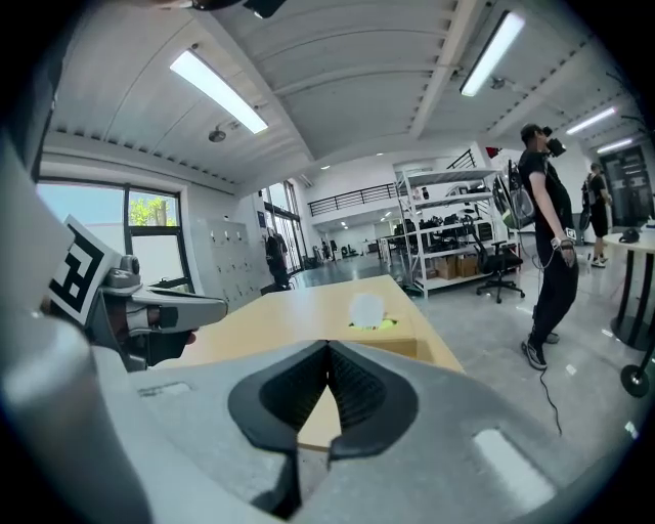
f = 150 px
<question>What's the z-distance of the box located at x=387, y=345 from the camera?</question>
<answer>It's roughly 24 cm from the lens.</answer>
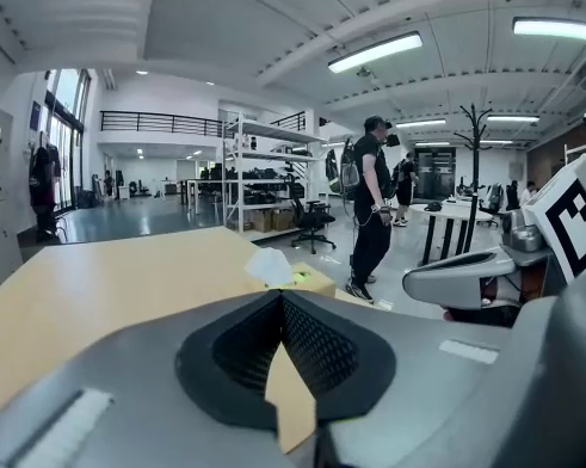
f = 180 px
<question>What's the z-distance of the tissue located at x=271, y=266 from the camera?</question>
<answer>It's roughly 38 cm from the lens.</answer>
